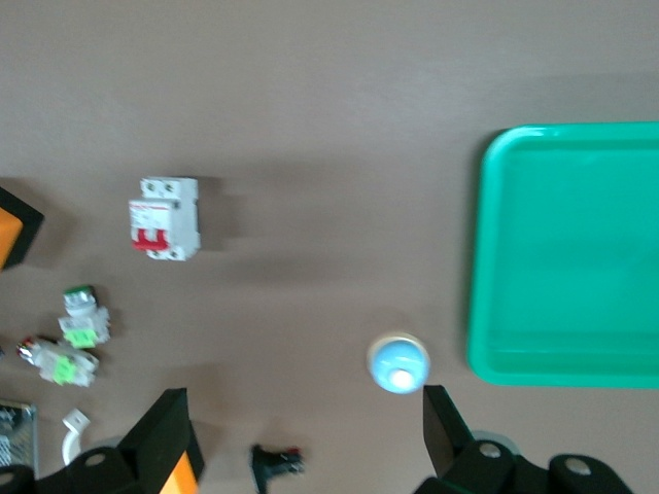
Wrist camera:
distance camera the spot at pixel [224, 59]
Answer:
Approx. 37.5 centimeters.
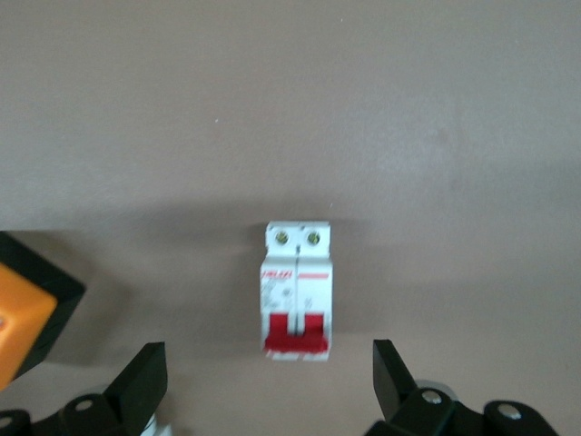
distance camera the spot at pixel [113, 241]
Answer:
Approx. 24.8 centimeters.
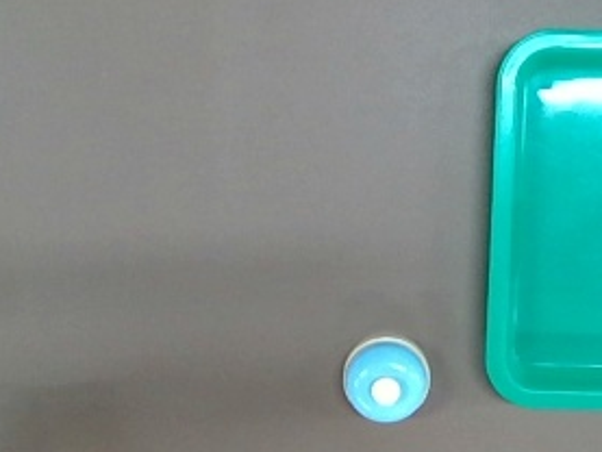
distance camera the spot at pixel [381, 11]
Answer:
Approx. 59.7 centimeters.
